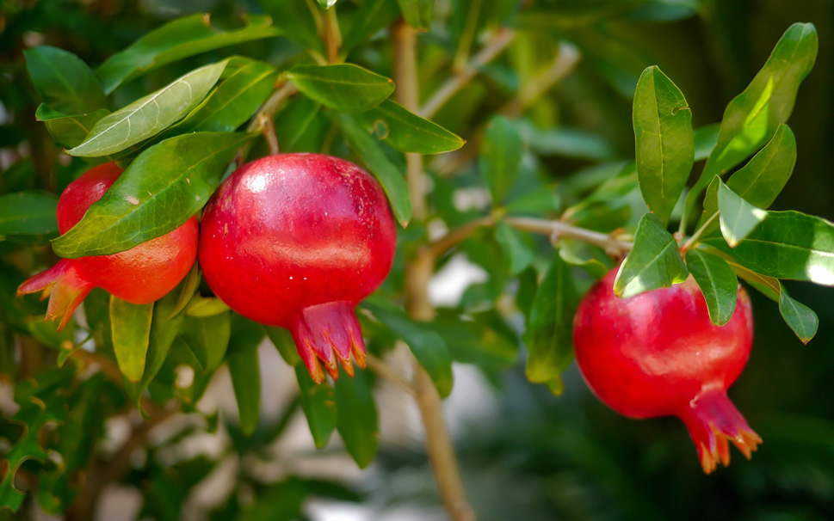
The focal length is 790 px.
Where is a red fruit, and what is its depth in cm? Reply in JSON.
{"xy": [299, 250], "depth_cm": 25.9}
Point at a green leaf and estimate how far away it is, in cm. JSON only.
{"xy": [152, 194], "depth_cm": 25.7}
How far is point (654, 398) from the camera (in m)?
0.29
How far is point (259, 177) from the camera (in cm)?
26.6
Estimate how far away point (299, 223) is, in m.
0.26
